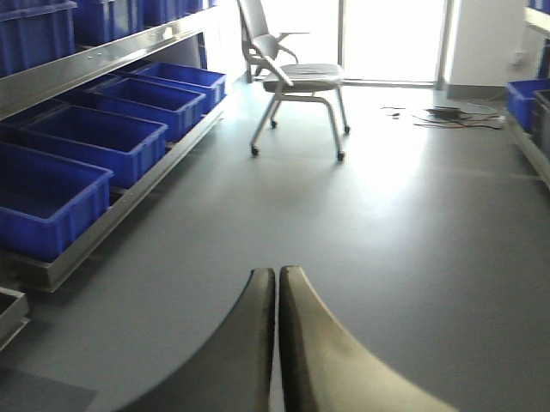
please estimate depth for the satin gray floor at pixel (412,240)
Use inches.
Roughly 68.7 inches.
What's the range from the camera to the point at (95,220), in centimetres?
Roughly 155.3 centimetres.
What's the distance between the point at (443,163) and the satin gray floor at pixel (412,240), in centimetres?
Roughly 79.3 centimetres.
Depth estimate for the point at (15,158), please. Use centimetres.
Roughly 163.6 centimetres.
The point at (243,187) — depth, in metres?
Roughly 2.210 metres.
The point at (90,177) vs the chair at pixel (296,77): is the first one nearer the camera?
Yes.
